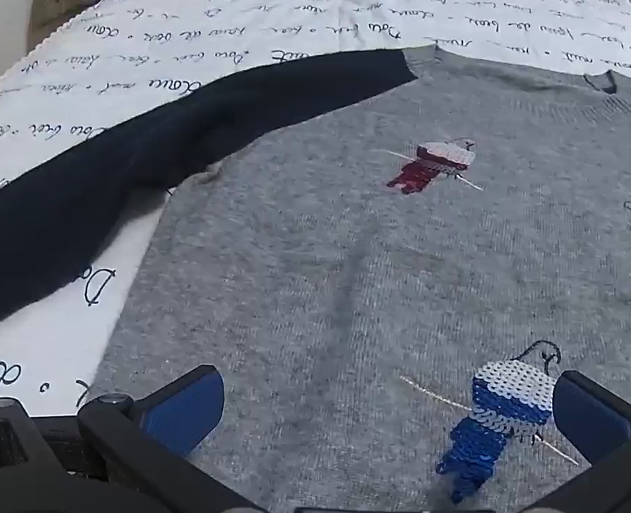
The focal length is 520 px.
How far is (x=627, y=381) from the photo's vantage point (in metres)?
0.184

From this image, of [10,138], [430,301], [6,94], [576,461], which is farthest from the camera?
[6,94]

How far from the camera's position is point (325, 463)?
0.172 meters

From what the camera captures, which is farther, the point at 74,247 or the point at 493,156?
the point at 493,156

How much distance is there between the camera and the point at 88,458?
9.0 centimetres

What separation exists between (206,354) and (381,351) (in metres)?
0.073

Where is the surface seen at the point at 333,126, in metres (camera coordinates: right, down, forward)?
(0.011, -0.085, 0.334)

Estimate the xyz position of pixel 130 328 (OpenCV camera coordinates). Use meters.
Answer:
(-0.084, 0.032, 0.221)

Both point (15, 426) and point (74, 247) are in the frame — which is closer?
point (15, 426)

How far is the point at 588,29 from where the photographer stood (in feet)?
1.584

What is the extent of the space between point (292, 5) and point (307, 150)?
0.309m

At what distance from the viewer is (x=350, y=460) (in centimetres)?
17.2

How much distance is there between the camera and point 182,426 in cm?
11.7

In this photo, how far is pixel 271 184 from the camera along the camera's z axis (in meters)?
0.288

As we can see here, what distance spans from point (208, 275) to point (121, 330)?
1.91 inches

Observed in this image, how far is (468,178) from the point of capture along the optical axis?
0.290 meters

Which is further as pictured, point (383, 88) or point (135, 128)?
point (383, 88)

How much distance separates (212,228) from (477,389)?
5.90 inches

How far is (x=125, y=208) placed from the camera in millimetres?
286

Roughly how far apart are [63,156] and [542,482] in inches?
13.40

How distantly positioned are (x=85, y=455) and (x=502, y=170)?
275 millimetres

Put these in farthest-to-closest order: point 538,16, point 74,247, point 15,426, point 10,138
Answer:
point 538,16 > point 10,138 > point 74,247 > point 15,426

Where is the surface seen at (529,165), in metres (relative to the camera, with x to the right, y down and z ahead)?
(0.133, -0.057, 0.300)
